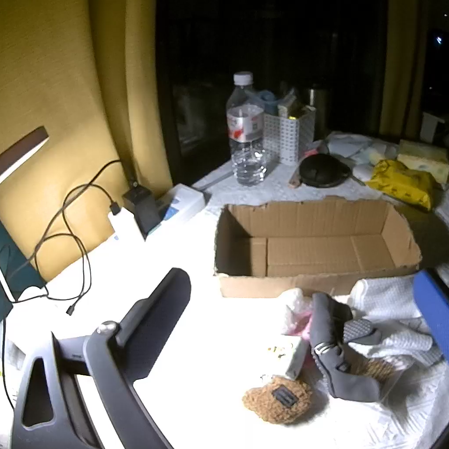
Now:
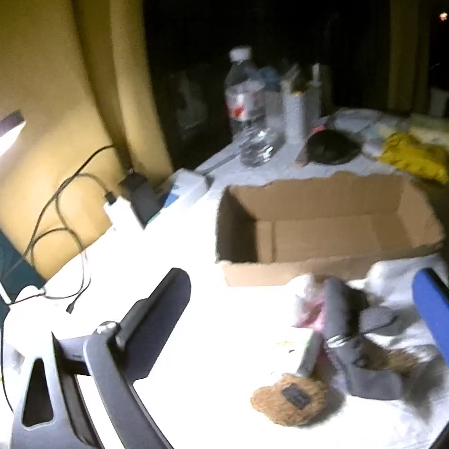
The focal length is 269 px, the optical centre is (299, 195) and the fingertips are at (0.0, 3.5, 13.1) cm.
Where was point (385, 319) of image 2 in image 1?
[366, 330]
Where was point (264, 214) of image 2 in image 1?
[259, 232]
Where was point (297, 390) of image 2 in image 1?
[285, 391]
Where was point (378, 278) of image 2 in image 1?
[361, 295]
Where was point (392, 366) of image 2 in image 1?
[371, 372]
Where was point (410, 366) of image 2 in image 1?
[387, 373]
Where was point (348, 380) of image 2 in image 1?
[331, 383]
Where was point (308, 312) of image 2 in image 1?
[296, 323]
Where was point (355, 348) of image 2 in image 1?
[338, 354]
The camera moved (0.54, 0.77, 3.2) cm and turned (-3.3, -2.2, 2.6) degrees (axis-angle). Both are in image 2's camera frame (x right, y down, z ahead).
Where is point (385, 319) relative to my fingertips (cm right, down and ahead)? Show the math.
Match in image 1: (366, 330)
Lens distortion: too large to triangulate
Depth ≈ 22.0 cm
Right of the camera ≈ 7.9 cm
Down from the camera ≈ 11.4 cm
From the fingertips = (right, down, depth) − fingertips = (7.9, 11.4, 22.0) − (0.0, 3.5, 13.1) = (7.9, 7.9, 8.9) cm
Between the fingers? no
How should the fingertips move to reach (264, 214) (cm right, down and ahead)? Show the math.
Match in image 1: (259, 232)
Lens distortion: small
With the camera's turn undone = (259, 232) rotated by (3.3, 2.2, -2.6) degrees = (271, 218)
Parallax in x = 271 − 264 = 7 px, too small to triangulate
Depth ≈ 38.7 cm
Right of the camera = (x − centre x) × depth ÷ focal length = (264 − 299) × 38.7 ÷ 269 = -5.0 cm
Down from the camera = (y − centre y) × depth ÷ focal length = (214 − 195) × 38.7 ÷ 269 = 2.7 cm
From the fingertips = (right, down, depth) − fingertips = (-5.0, 2.7, 38.7) − (0.0, 3.5, 13.1) = (-5.0, -0.8, 25.6) cm
Between the fingers? no
